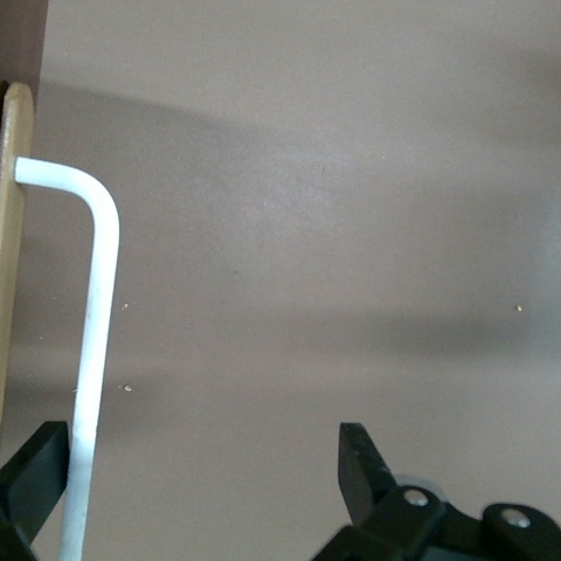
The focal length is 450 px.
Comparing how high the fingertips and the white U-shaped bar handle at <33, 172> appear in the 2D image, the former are lower.
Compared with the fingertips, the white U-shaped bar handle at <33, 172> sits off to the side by 5 centimeters left.
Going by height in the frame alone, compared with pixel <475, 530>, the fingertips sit higher.
